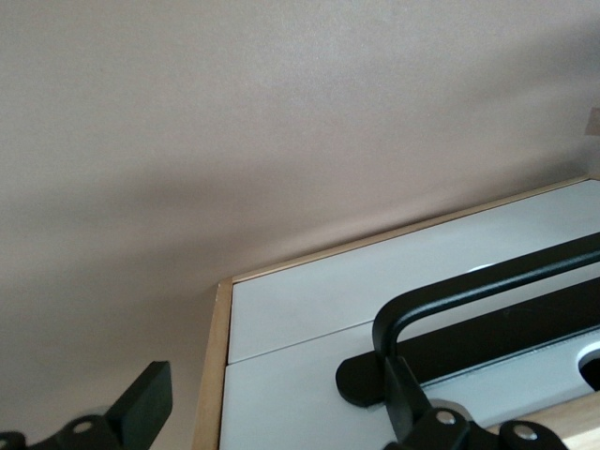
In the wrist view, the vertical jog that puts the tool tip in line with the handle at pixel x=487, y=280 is 1.7 inches up.
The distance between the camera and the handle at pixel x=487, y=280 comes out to 5.8 inches.
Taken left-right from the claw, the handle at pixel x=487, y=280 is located 3.4 inches right.
